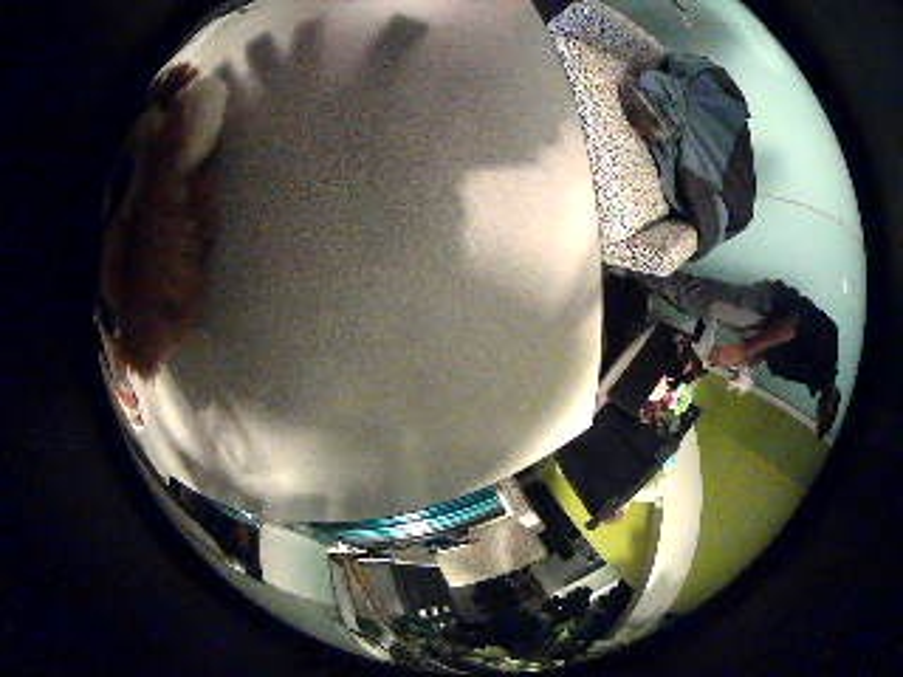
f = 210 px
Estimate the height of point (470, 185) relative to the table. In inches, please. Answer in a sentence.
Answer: It's 0.0 in up.
